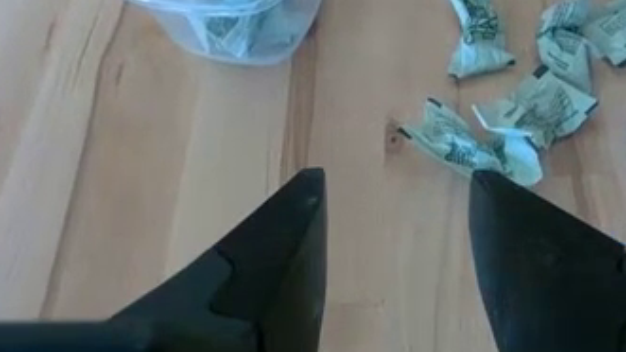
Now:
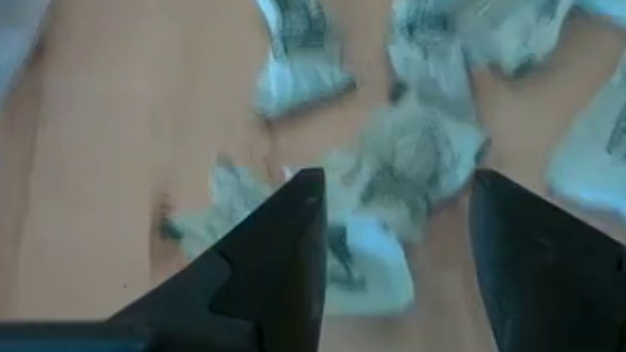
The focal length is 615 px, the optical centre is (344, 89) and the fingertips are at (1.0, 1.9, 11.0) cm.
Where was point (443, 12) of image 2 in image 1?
[575, 23]
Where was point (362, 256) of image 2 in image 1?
[512, 159]
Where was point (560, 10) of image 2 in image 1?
out of view
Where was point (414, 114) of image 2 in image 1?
[550, 84]
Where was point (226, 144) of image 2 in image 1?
[431, 90]
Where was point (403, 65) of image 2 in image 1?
[546, 53]
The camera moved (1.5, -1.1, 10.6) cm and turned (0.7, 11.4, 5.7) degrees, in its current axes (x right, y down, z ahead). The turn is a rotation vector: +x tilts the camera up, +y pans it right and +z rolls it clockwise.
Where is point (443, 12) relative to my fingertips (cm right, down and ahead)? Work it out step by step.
Same point in image 1: (575, 23)
Lens distortion: small
With the camera's turn undone = (575, 23) rotated by (-0.7, -11.4, -5.7) degrees = (437, 18)
Disparity in x = 437 − 443 = -6 px, too small to triangulate
Depth by eye ≈ 16.8 cm
Right of the camera = (x − centre x) × depth ÷ focal length = (443 − 344) × 16.8 ÷ 615 = 2.7 cm
Down from the camera = (y − centre y) × depth ÷ focal length = (12 − 89) × 16.8 ÷ 615 = -2.1 cm
From the fingertips = (right, down, depth) − fingertips = (2.7, -2.1, 16.8) − (1.0, 1.9, 11.0) = (1.7, -4.0, 5.8) cm
Would the fingertips close on that exact spot? no
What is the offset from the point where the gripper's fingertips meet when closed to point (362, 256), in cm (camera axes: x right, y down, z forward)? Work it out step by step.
Same point in image 1: (512, 159)
Lens distortion: small
With the camera's turn undone = (512, 159) rotated by (-0.7, -11.4, -5.7) degrees = (392, 154)
Disparity in y = 154 − 256 = -102 px
Pixels from centre = 154 − 89 = 65 px
Depth = (focal length × move down − pixels from centre × move ahead) ÷ disparity = (615 × (-1.1) − 65 × 10.6) ÷ (-102) = (-676.5 − 689) ÷ (-102) = -1365.5 ÷ (-102) = 13.4 cm
Right of the camera = (x − centre x) × depth ÷ focal length = (362 − 344) × 13.4 ÷ 615 = 0.4 cm
Down from the camera = (y − centre y) × depth ÷ focal length = (256 − 89) × 13.4 ÷ 615 = 3.6 cm
From the fingertips = (right, down, depth) − fingertips = (0.4, 3.6, 13.4) − (1.0, 1.9, 11.0) = (-0.6, 1.7, 2.4) cm
Would the fingertips close on that exact spot? no
